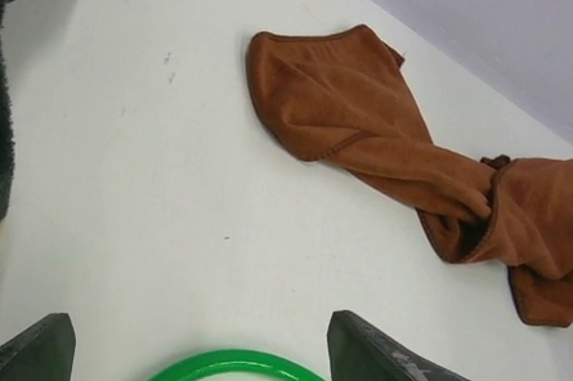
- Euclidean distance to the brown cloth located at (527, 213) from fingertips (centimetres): 44.3
